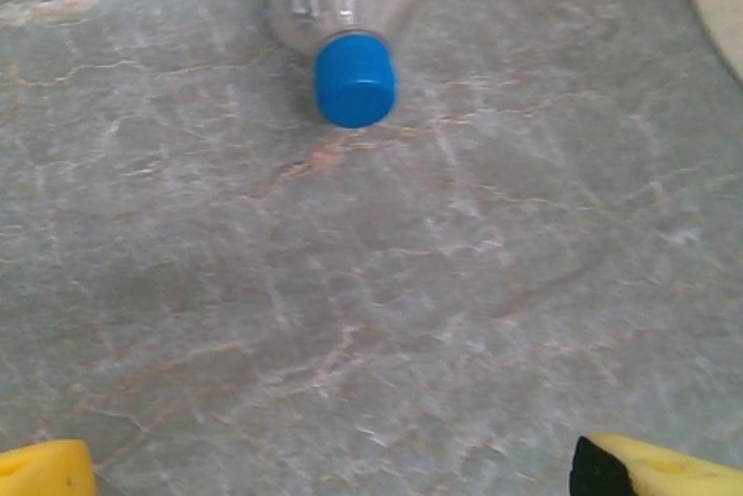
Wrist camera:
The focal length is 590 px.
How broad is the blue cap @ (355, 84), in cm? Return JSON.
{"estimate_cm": 3.0}
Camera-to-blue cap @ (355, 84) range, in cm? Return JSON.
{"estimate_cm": 20.4}
